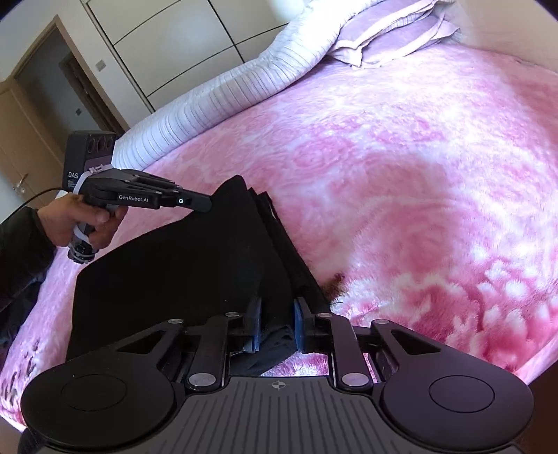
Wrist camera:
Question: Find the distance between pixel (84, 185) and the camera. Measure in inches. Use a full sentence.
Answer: Looking through the camera, pixel (84, 185) is about 9.4 inches away.

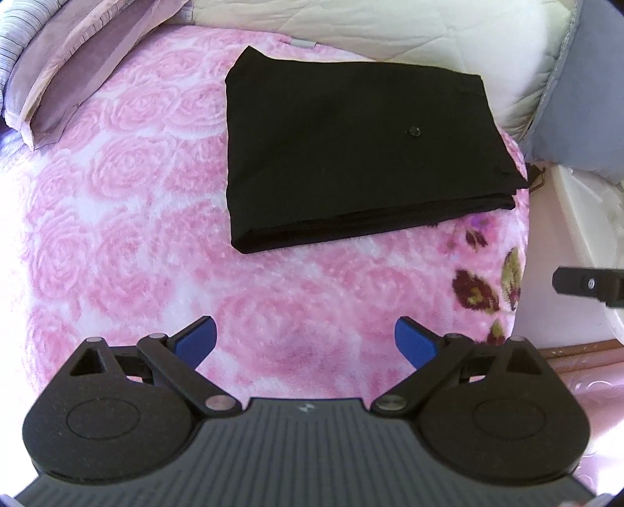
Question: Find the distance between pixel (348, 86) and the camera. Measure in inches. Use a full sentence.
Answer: Looking through the camera, pixel (348, 86) is about 12.3 inches away.

